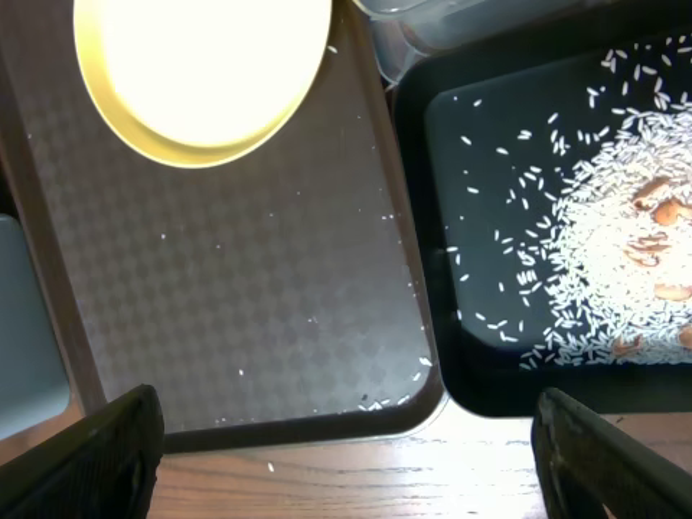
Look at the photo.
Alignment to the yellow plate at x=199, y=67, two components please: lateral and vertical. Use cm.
Left 9.6 cm / up 5.8 cm.
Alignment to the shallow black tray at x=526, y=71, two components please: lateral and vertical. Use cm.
Right 9.7 cm / up 5.8 cm.
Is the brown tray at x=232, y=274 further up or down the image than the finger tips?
Up.
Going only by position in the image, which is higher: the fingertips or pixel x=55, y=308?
Pixel x=55, y=308.
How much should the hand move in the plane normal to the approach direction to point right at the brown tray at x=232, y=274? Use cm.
Left 7.7 cm / down 7.5 cm.
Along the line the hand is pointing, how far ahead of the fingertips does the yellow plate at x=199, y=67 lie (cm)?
Roughly 26.0 cm.
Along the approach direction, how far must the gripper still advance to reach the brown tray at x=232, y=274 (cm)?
Roughly 21.8 cm.
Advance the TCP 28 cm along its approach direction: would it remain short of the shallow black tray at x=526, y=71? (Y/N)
N.
